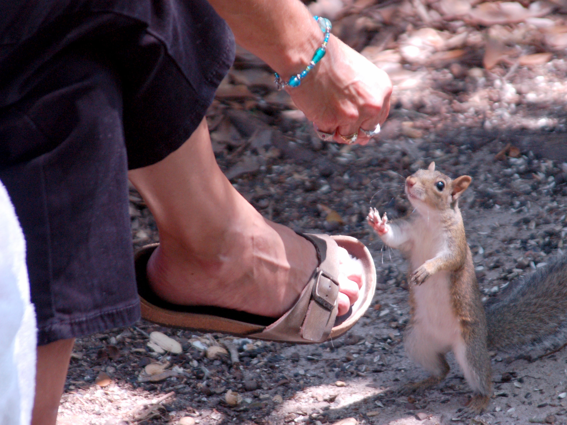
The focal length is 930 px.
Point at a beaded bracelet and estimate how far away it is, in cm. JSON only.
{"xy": [314, 60], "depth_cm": 82.3}
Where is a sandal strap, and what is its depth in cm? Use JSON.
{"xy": [311, 300], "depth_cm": 91.9}
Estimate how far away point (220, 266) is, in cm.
86.4
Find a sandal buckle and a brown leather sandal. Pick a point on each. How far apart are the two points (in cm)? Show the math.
Sandal buckle: at (329, 292), depth ≈ 92.6 cm
Brown leather sandal: at (287, 326), depth ≈ 90.1 cm
Difference in the image plane ≈ 5.2 cm
Depth difference = 92.6 − 90.1 = 2.5 cm
Total distance = √(difference in the image plane² + depth difference²) = √(5.2² + 2.5²) = 5.8 cm
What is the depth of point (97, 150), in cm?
63.8
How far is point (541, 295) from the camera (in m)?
1.037
